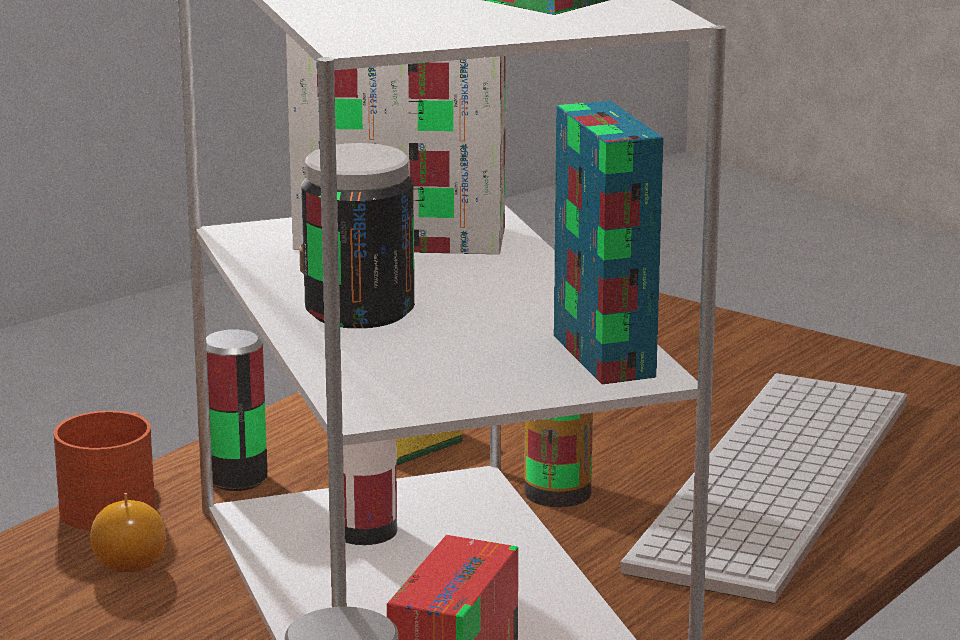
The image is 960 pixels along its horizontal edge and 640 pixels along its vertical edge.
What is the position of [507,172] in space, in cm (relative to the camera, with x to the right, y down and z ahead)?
(6.5, -34.8, 545.9)

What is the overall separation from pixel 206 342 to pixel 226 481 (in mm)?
125

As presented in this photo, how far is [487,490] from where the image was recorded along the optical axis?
6.574 ft

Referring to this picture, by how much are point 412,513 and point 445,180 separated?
316 mm

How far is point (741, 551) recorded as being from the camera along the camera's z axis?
1.874m

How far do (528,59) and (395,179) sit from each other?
3.796 m

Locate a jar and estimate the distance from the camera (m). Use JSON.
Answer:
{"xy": [363, 235], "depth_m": 1.642}

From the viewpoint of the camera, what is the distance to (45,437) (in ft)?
13.690

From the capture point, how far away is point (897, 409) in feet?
7.078

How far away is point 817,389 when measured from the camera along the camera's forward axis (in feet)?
7.185

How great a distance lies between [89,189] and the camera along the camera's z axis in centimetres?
472.4

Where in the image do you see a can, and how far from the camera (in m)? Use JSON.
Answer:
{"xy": [237, 409], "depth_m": 1.988}

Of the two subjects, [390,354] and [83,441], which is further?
[83,441]

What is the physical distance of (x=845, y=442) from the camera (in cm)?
207.8

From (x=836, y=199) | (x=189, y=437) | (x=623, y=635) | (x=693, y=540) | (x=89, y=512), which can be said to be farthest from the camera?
(x=836, y=199)

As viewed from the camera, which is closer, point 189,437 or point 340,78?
point 340,78

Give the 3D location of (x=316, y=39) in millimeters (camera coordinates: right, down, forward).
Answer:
(-103, -176, 1450)

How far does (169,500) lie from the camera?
200.2cm

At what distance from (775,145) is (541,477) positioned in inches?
145.80
